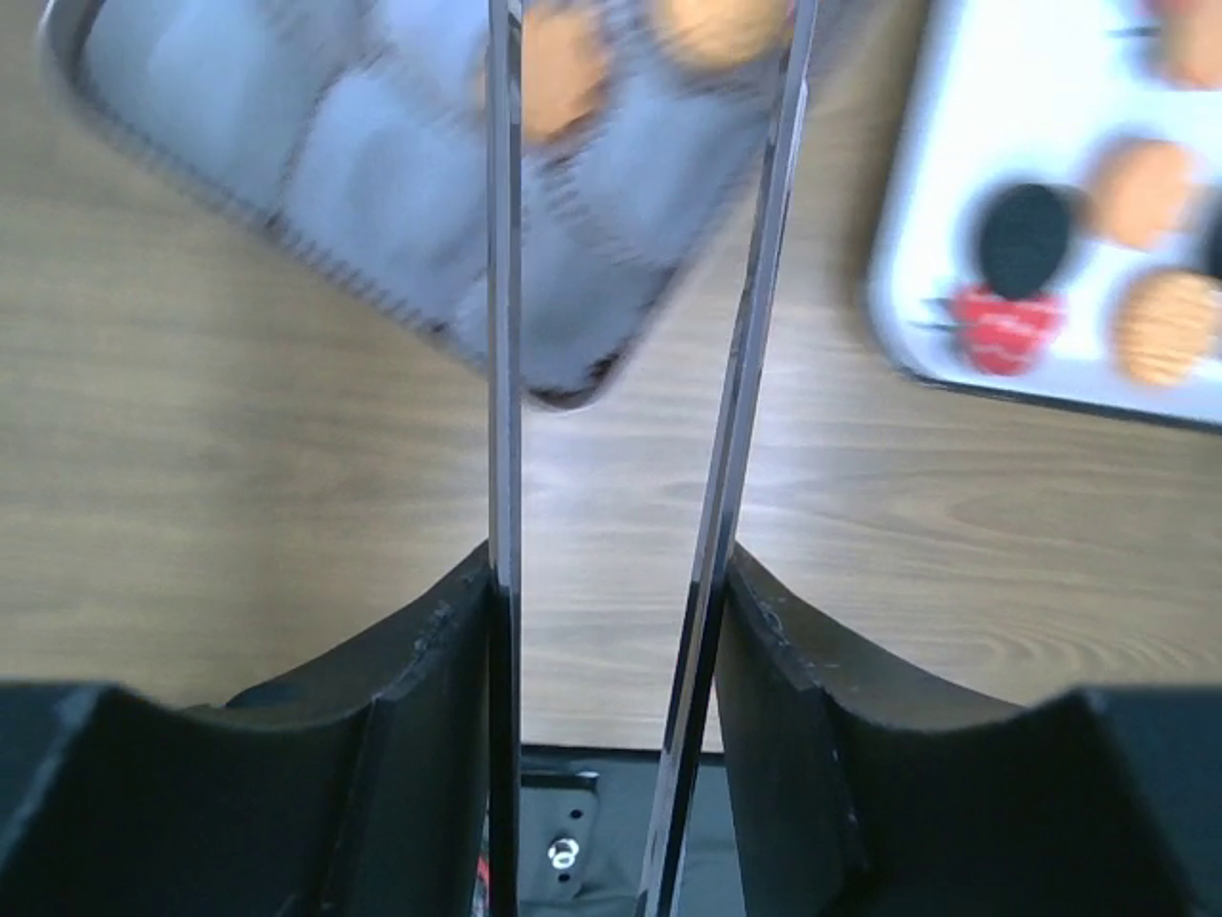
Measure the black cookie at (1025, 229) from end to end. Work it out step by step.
True span ~ 4.4 cm
Opposite edges: (1003, 297), (1041, 183)
Apparent span = sqrt((1041 - 1003)**2 + (297 - 183)**2) = 120 px
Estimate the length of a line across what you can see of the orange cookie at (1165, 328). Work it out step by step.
True span ~ 4.7 cm
Opposite edges: (1152, 385), (1180, 272)
Apparent span = sqrt((1180 - 1152)**2 + (385 - 272)**2) = 116 px
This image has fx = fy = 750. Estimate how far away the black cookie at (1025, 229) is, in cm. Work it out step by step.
Distance from the camera = focal length * true span / apparent span = 750 * 4.4 / 120 = 27.5 cm
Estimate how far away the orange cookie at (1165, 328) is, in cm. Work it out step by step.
Distance from the camera = focal length * true span / apparent span = 750 * 4.7 / 116 = 30.4 cm
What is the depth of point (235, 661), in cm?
31.8
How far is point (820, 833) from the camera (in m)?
0.07
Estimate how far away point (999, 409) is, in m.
0.33
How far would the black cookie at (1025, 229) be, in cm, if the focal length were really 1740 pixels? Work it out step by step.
Distance from the camera = focal length * true span / apparent span = 1740 * 4.4 / 120 = 63.8 cm
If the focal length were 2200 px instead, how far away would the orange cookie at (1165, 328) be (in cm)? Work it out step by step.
Distance from the camera = focal length * true span / apparent span = 2200 * 4.7 / 116 = 89.1 cm
